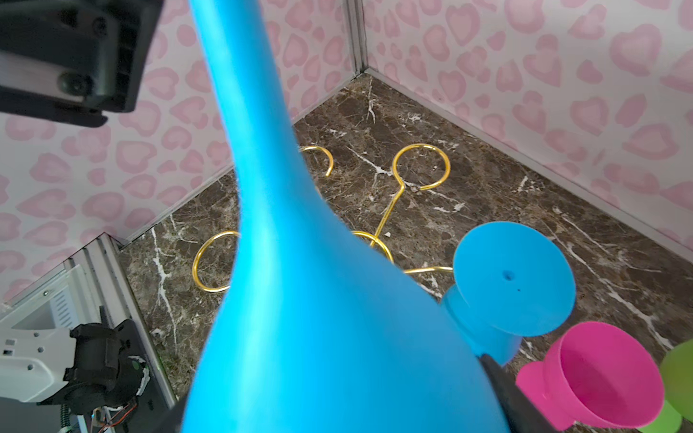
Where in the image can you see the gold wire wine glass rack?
(420, 168)

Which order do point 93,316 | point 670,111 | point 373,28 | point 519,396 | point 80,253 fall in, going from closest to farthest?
1. point 519,396
2. point 670,111
3. point 93,316
4. point 80,253
5. point 373,28

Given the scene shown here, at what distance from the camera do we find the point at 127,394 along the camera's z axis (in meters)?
0.50

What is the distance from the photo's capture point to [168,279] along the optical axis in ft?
2.04

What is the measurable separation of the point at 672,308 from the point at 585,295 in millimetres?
110

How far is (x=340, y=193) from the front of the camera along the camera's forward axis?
65.5 cm

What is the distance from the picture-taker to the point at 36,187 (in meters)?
0.57

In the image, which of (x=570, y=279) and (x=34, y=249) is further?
(x=34, y=249)

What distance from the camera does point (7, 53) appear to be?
96mm

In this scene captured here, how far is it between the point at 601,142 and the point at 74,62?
66.4cm

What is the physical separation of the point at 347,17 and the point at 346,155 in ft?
1.13

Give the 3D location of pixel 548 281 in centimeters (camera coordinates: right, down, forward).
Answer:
(13.5, 4.0, 21.7)

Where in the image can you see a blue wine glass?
(271,250)

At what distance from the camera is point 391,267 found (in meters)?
0.07

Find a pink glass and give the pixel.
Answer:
[600, 380]

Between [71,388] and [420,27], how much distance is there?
794 millimetres

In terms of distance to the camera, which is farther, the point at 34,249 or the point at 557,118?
the point at 34,249

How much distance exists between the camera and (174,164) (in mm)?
717

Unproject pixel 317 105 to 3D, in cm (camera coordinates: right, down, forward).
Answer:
(-8.1, -29.1, 87.6)

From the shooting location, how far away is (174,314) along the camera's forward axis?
0.58 m
